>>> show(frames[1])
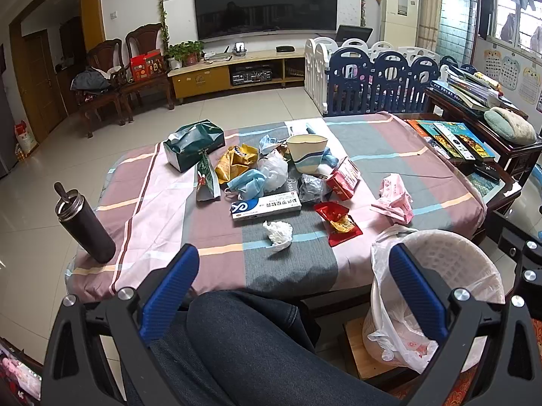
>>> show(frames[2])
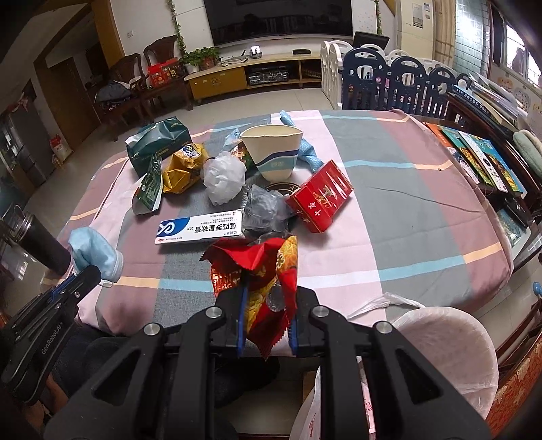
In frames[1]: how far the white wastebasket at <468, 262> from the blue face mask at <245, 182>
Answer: My estimate is 51.2 centimeters.
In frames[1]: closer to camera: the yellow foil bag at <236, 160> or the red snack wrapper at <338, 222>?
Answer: Going with the red snack wrapper.
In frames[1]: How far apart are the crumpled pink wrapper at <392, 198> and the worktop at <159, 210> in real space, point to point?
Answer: roughly 50.6 centimeters
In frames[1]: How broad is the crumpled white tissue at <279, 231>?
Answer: Something like 4.5 centimeters.
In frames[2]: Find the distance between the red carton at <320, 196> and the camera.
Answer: That's 26.5 centimeters.
